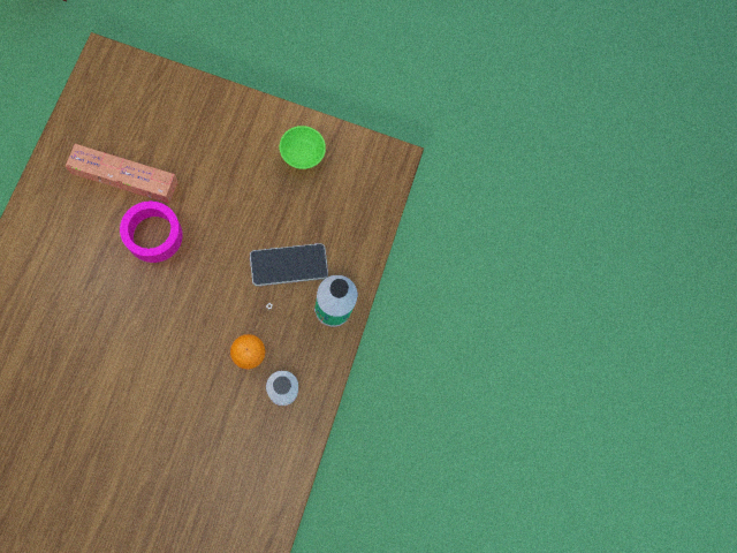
Which is closer: the point at (339, 280), the phone at (288, 264)? The point at (339, 280).
How much farther away does the point at (313, 103) sit than the bottle at (282, 387), in m? Around 1.24m.
Is the bowl at (302, 146) farther from the camera than the point at (445, 409), or is it the other way around? The point at (445, 409).
Checking: how far is the point at (358, 278) from my camera right now, in m? Around 1.35m.
From this vantage point, how far off is the point at (68, 285), in m? Around 1.29m.
For the log: distance between the bowl at (302, 146) and the bottle at (282, 387), in m? Around 0.49m.
What's the z-distance of the point at (166, 190) from the camera, in m? Around 1.31m.
